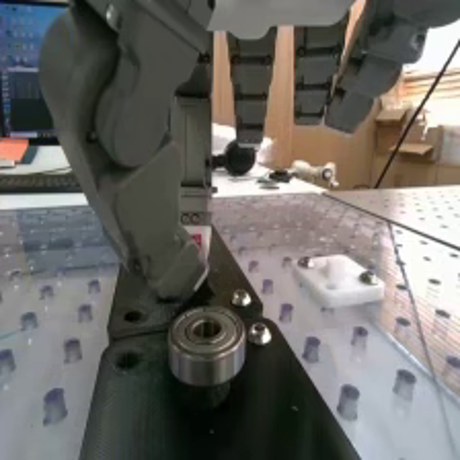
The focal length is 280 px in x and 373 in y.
Planning a pinch grasp: is the metal bearing at (x=206, y=346) narrower than the 1.7 inches finger gap? Answer yes or no.
Answer: Yes
Next, the distance between the black keyboard at (x=25, y=183) and the metal bearing at (x=206, y=346). Roughly is fine.
Answer: 34 inches
What's the distance to the metal bearing at (x=206, y=346) from the camera position? Roughly is fine.
Answer: 3 inches
The black keyboard — depth? Roughly is fine.
Answer: 29 inches
